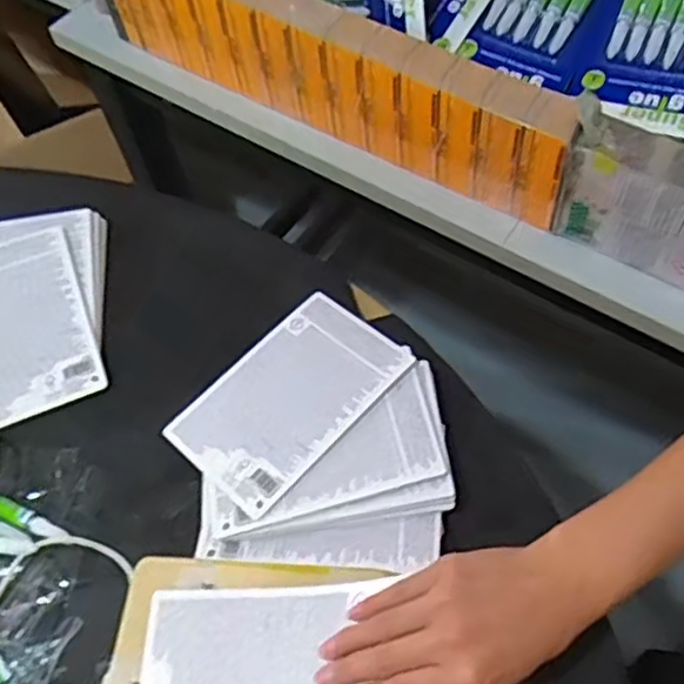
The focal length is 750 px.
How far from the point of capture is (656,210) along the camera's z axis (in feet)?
1.874

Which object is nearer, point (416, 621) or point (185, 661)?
point (416, 621)

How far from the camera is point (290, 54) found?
0.685 m

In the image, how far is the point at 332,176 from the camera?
2.428 feet

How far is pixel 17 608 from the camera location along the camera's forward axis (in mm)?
536

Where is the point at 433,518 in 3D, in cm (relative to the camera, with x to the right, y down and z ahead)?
(6.5, 12.4, 52.8)

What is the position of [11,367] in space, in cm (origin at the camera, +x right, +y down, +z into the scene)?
(-26.4, 2.0, 63.1)

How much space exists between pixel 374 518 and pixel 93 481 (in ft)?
0.701

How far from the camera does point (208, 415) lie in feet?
1.931

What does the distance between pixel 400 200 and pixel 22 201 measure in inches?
13.71

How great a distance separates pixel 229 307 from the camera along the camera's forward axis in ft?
2.153

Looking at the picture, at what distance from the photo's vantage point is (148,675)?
1.547 ft

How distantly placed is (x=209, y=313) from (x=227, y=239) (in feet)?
0.252

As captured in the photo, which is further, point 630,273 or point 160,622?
point 630,273

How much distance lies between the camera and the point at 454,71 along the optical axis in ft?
1.994

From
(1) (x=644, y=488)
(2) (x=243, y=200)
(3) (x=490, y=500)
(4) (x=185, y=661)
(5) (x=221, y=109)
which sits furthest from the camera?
(2) (x=243, y=200)

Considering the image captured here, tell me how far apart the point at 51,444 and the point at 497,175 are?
42.5 centimetres

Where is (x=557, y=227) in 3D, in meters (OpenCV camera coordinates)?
(0.191, -0.102, 0.648)

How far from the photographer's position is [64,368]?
2.049 ft

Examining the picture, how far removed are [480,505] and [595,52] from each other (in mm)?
395

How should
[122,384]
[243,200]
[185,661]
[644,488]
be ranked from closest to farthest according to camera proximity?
[644,488]
[185,661]
[122,384]
[243,200]

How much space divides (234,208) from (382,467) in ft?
4.153
